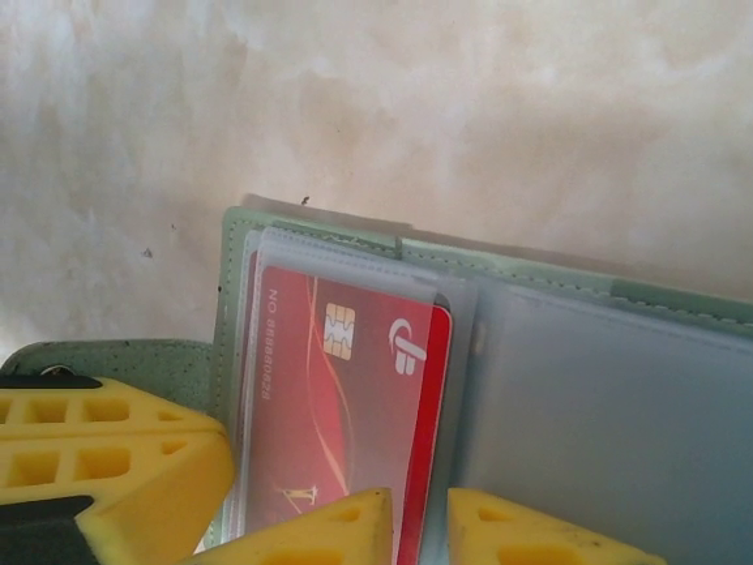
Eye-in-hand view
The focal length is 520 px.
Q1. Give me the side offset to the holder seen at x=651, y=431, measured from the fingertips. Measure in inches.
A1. Right 1.3 inches

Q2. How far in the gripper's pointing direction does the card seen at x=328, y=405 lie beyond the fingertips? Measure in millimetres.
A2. Approx. 25 millimetres

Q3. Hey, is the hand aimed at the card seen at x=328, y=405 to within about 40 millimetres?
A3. Yep

